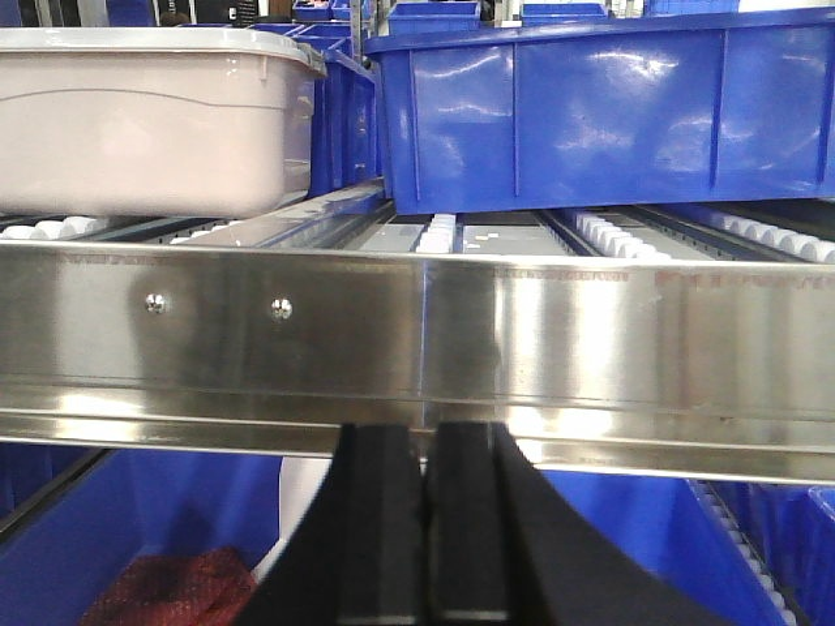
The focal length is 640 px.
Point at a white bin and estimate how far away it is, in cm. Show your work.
Location: (144, 124)
Edges: (162, 28), (162, 215)
Span in the image = 215 - 28 = 187 px
True span ~ 15.2 cm
Distance from the camera = focal length * true span / span in the image = 640 * 15.2 / 187 = 52.0 cm
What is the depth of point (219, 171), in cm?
54.1
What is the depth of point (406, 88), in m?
0.625
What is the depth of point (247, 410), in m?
0.298
